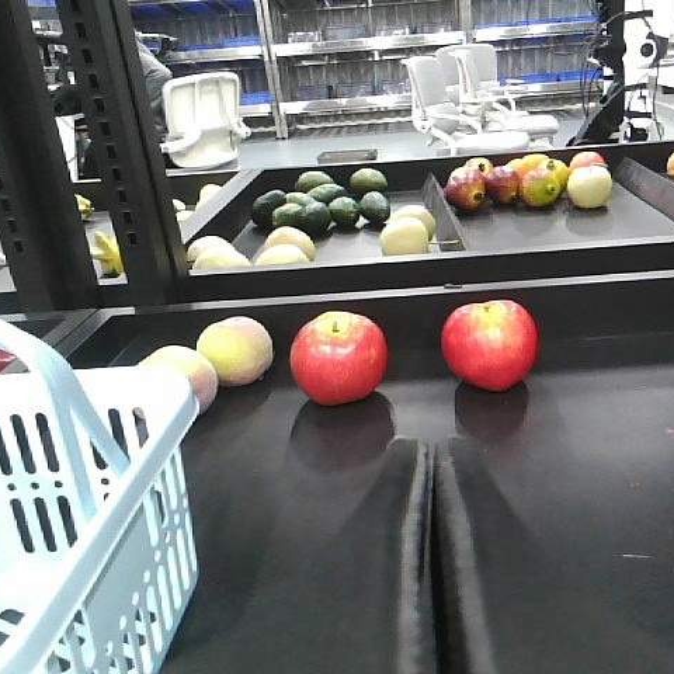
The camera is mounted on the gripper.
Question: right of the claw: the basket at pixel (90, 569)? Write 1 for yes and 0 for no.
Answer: 0

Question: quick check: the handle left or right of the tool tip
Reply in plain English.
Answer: That's left.

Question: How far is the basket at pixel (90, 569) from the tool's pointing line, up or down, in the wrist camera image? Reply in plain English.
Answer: Target offset 14.0 centimetres down.

